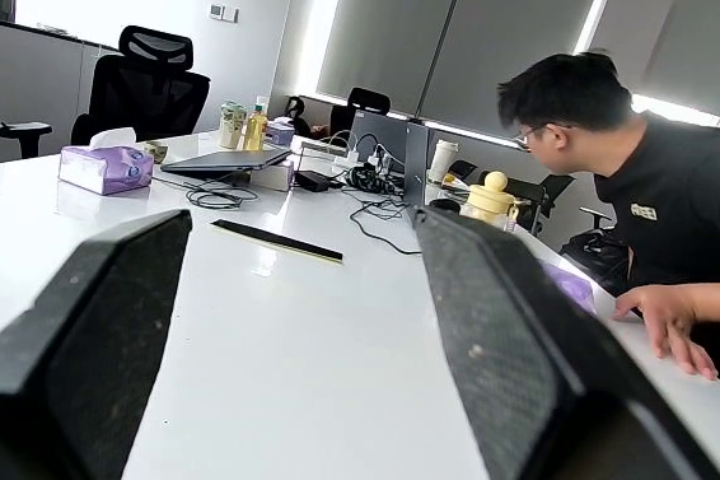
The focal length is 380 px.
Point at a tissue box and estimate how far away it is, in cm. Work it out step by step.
Pixel: (106, 172)
Endpoints: (106, 147), (106, 195)
Apparent size = 195 - 147 = 48 px
Real size ≈ 8.4 cm
Depth = focal length * real size / apparent size = 380 * 8.4 / 48 = 66.5 cm
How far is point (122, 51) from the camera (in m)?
1.61
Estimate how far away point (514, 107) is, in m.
0.76
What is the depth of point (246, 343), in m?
0.37
